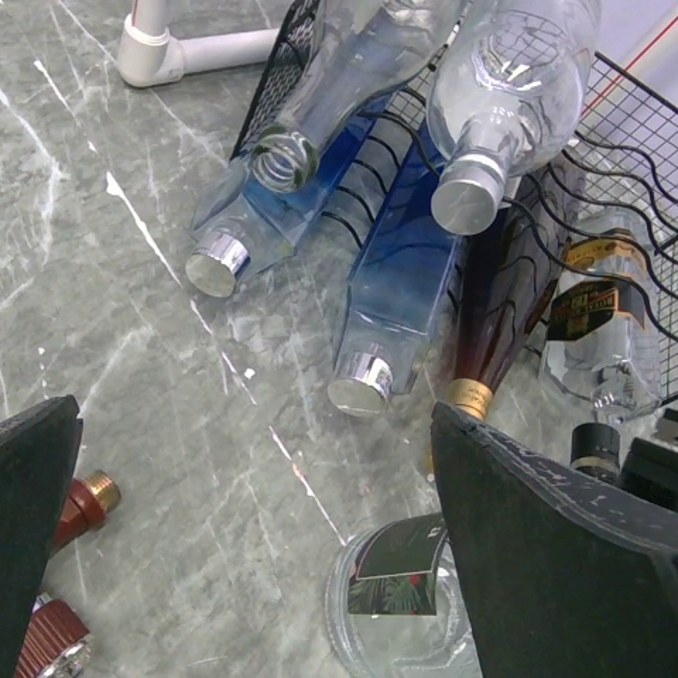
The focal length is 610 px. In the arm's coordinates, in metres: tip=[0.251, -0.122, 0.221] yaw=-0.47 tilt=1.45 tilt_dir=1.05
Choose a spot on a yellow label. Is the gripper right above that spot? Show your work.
Yellow label: pixel (468, 391)
Going straight down, the gripper lands at: (125, 572)
Error right in the picture: about 0.197 m
Error up in the picture: about 0.119 m
Picture right, in the arm's axes = (cos(yaw), sin(yaw)) = (cos(-0.47), sin(-0.47)) = (0.892, -0.453)
Picture up, in the arm's axes = (-sin(yaw), cos(yaw)) = (0.453, 0.892)
Move = error right * picture right + error up * picture up = 0.197 * (0.892, -0.453) + 0.119 * (0.453, 0.892) = (0.230, 0.017) m
Goal = tip + move = (0.251, -0.122) + (0.230, 0.017) = (0.481, -0.105) m
Length of the move = sqrt(0.230^2 + 0.017^2) = 0.231 m
Lined up (within 0.02 m)? 0.231 >= 0.02, so no
